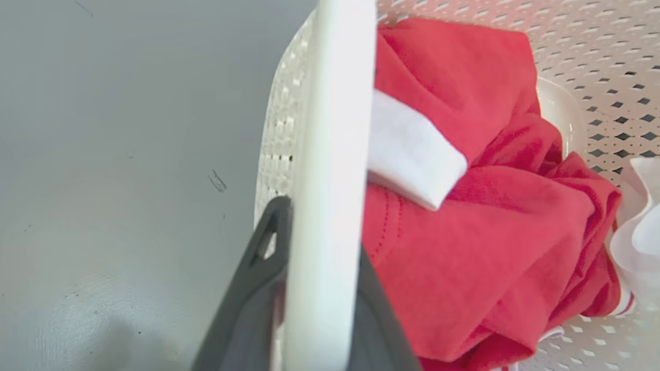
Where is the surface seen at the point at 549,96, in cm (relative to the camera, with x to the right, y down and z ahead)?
(14.5, -5.9, 27.2)

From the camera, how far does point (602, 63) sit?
24.9cm

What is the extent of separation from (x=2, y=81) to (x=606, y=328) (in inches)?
14.68

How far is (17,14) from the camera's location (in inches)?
7.31

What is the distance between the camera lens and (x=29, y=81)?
0.187m

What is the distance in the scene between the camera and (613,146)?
0.271 meters

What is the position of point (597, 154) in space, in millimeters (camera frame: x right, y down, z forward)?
(178, -21, 274)

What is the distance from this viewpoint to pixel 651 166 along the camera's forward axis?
0.840ft

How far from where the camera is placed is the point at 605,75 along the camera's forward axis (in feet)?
0.841

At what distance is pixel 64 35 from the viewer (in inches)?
7.54

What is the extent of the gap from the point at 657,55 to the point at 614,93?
3.5 cm

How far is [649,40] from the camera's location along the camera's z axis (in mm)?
227

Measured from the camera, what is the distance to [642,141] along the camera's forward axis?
263mm

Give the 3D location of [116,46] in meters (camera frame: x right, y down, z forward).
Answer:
(-0.116, -0.076, 0.200)
